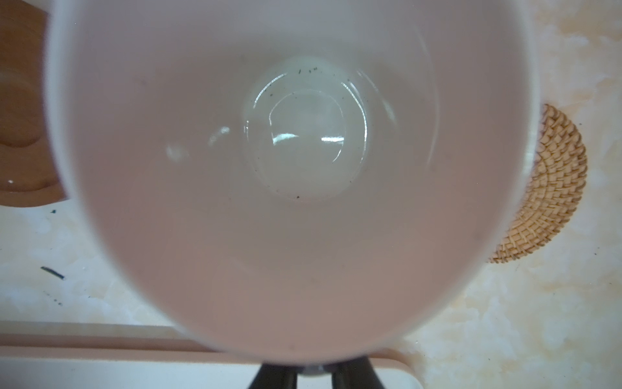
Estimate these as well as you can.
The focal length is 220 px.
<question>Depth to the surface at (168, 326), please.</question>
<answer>approximately 6.3in</answer>
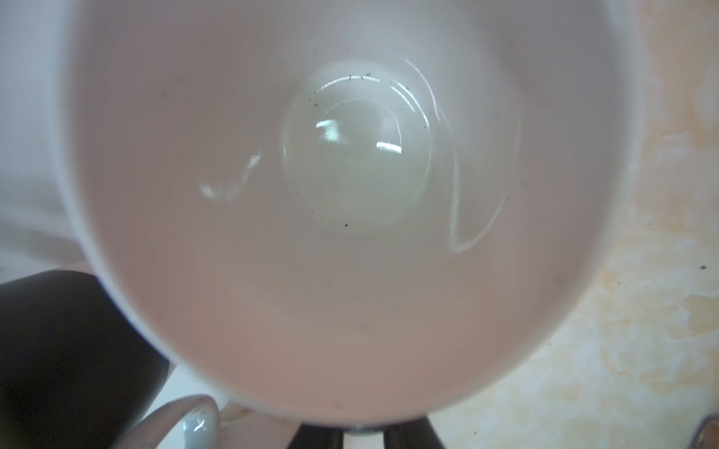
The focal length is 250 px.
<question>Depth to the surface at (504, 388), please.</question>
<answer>approximately 6.6in</answer>
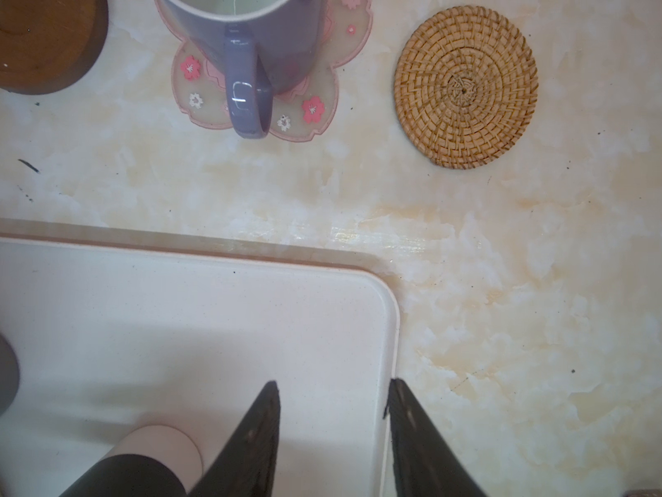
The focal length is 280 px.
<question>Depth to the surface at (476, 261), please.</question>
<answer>approximately 8.7in</answer>
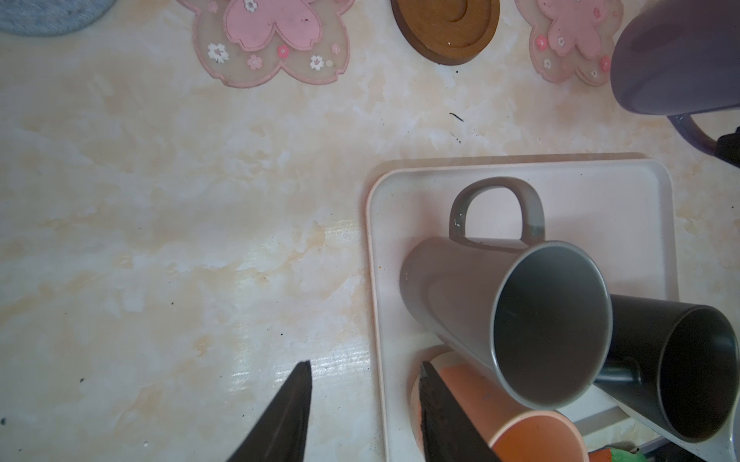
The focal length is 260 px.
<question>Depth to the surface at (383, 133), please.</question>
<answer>approximately 9.1in</answer>
